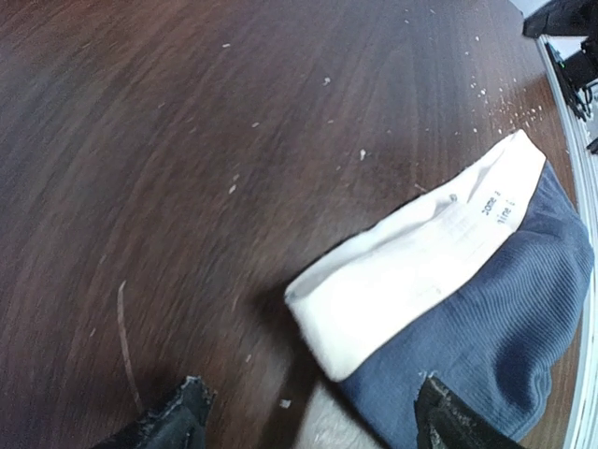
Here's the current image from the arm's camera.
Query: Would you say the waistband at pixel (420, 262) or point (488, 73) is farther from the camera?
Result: point (488, 73)
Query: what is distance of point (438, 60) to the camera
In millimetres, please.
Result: 215mm
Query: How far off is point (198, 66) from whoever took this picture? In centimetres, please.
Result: 13.4cm
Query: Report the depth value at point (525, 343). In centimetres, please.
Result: 12.1cm
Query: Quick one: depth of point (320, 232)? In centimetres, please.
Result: 13.6cm
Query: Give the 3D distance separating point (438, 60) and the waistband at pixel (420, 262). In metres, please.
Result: 0.185m
